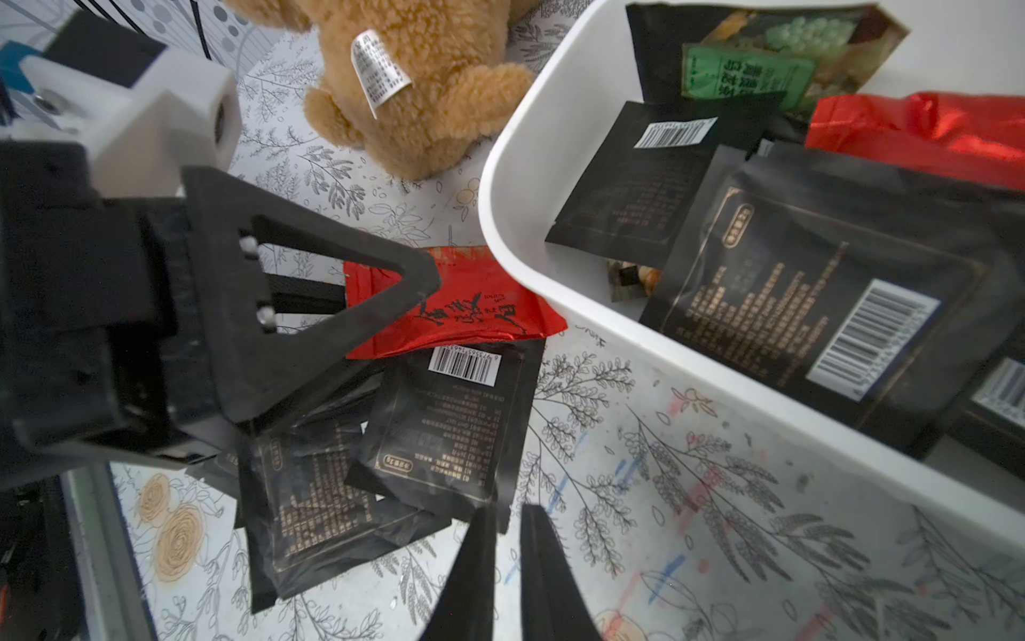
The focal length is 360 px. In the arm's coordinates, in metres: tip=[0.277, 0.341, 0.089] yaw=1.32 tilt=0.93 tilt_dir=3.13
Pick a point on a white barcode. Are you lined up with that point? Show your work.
White barcode: at (891, 312)
Spot straight below the gripper: (559, 515)
Gap right in the picture ≈ 0.115 m
Gap up in the picture ≈ 0.055 m
Picture right, in the arm's axes = (cos(yaw), sin(yaw)) = (cos(1.32), sin(1.32)) = (0.248, 0.969)
Picture up, in the arm's axes = (-sin(yaw), cos(yaw)) = (-0.969, 0.248)
Move = gap right × picture right + gap up × picture up = 0.115 × (0.248, 0.969) + 0.055 × (-0.969, 0.248) = (-0.025, 0.125) m
Target = tip + move = (0.277, 0.341) + (-0.025, 0.125) = (0.252, 0.466) m
Distance to move = √((-0.025)² + 0.125²) = 0.127 m
Lined up (within 0.02 m)? 0.127 ≥ 0.02, so no
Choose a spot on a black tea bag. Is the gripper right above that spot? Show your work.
Black tea bag: at (446, 428)
Spot straight below the gripper: (559, 515)
Gap right in the picture ≈ -0.050 m
Gap up in the picture ≈ 0.035 m
Picture right, in the arm's axes = (cos(yaw), sin(yaw)) = (cos(1.32), sin(1.32)) = (0.248, 0.969)
Picture up, in the arm's axes = (-sin(yaw), cos(yaw)) = (-0.969, 0.248)
Move = gap right × picture right + gap up × picture up = -0.050 × (0.248, 0.969) + 0.035 × (-0.969, 0.248) = (-0.046, -0.040) m
Target = tip + move = (0.277, 0.341) + (-0.046, -0.040) = (0.231, 0.301) m
Distance to move = √((-0.046)² + (-0.040)²) = 0.061 m
Lined up (within 0.02 m)? 0.061 ≥ 0.02, so no
